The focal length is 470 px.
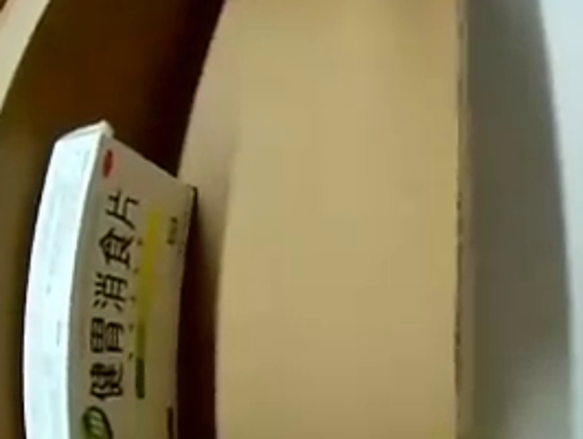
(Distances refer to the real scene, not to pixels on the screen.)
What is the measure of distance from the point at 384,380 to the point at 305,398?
0.030 metres

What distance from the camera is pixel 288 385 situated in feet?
0.529

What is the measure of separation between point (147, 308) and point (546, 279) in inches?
5.70

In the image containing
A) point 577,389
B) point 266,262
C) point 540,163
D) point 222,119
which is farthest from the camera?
point 222,119

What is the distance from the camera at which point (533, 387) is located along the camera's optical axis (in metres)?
0.129

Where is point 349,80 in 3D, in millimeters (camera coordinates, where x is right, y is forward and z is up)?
(21, 185, 57)

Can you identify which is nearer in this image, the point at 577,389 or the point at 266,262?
the point at 577,389

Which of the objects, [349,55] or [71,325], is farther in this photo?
[349,55]

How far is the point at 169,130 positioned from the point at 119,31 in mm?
55

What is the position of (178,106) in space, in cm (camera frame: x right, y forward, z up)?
(-5.9, 22.4, 5.5)

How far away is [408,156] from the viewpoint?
0.540ft

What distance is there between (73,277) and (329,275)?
0.090 metres

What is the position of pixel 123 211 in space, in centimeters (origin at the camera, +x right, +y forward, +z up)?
(-6.1, 15.7, 0.4)

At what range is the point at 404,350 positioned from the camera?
14.6 centimetres

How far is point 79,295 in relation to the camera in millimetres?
136

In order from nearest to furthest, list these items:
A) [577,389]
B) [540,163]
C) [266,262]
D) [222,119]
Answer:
[577,389], [540,163], [266,262], [222,119]

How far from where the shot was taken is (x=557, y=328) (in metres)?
0.131

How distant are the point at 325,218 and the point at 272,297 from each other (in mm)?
35

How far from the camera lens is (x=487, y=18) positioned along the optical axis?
0.574ft

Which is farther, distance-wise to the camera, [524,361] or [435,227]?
[435,227]

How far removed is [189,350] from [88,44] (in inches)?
5.27

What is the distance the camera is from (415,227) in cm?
15.6

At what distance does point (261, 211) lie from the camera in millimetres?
185
